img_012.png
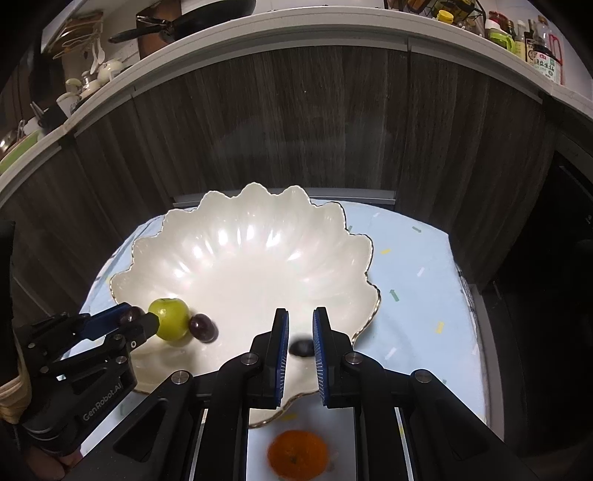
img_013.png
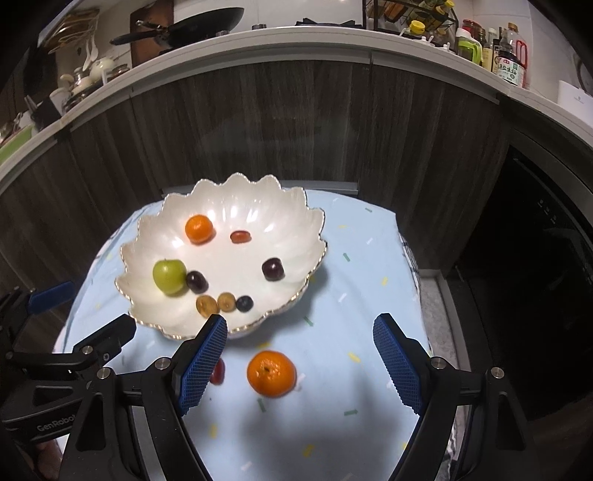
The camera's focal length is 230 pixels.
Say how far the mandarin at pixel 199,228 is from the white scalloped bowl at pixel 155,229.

7.6 cm.

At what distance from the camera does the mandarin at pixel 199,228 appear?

32.1 cm.

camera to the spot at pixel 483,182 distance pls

47.2 cm.

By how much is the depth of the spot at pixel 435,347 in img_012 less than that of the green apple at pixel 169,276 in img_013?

6.7 cm.

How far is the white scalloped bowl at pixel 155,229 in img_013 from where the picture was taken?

30.8 cm.

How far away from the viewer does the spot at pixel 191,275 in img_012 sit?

27.6 cm.

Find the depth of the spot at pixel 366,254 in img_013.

32.1 cm.

